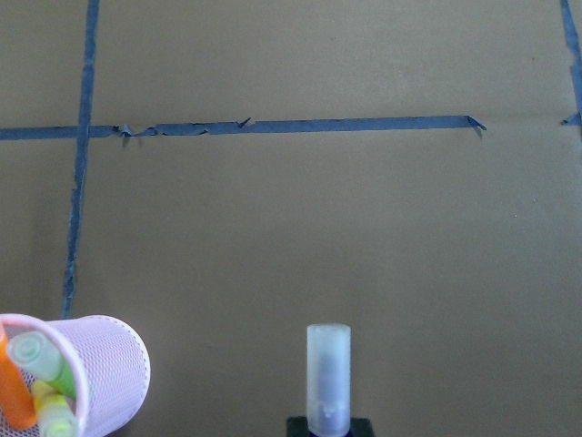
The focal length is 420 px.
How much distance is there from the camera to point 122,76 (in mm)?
347

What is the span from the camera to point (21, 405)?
23.3cm

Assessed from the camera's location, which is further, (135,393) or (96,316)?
(96,316)

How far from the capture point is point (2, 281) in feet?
1.040

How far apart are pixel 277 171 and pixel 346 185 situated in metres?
0.054

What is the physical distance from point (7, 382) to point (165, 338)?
0.101 metres

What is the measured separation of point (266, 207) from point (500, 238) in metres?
0.175

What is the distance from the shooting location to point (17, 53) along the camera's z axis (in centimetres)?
35.5

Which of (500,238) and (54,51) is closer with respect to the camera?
(500,238)

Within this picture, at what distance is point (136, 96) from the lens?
343mm

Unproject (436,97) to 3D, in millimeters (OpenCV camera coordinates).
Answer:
(115, -95, 334)

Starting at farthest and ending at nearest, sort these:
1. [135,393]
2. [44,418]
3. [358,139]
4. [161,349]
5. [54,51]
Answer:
[54,51]
[358,139]
[161,349]
[135,393]
[44,418]

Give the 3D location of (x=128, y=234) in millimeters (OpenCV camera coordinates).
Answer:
(-125, 13, 321)

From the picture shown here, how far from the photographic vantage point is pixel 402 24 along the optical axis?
347 mm

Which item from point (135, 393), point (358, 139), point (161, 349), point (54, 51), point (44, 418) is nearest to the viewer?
point (44, 418)

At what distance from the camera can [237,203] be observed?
0.323 m

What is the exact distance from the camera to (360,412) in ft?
0.951

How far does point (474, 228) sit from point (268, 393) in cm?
19.1

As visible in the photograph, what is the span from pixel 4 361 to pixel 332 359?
179 millimetres

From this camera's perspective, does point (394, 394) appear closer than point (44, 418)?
No

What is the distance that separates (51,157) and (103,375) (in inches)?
7.41

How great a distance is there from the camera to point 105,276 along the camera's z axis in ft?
1.035

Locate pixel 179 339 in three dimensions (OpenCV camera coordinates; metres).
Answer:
(-0.082, 0.088, 0.305)
